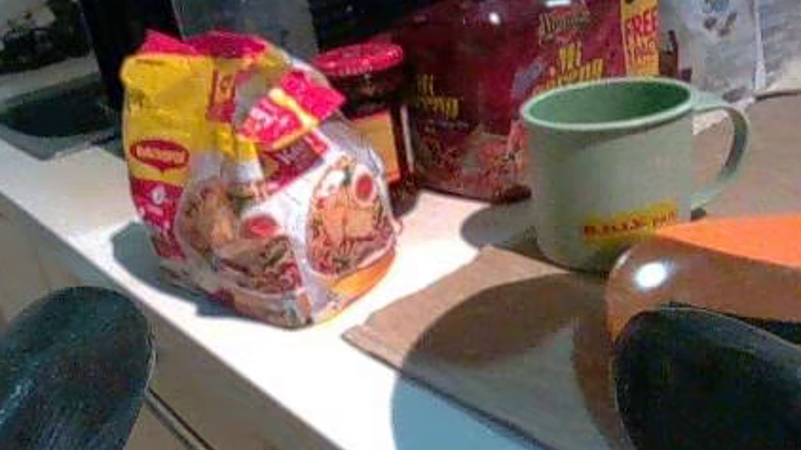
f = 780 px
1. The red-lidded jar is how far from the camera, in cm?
47.2 centimetres.
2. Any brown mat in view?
Yes.
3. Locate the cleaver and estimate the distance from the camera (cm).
I can't find the cleaver in this picture.
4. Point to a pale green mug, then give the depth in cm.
x=614, y=171, 35.9 centimetres
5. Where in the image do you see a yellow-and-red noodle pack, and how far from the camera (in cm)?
x=257, y=190, 36.4 centimetres
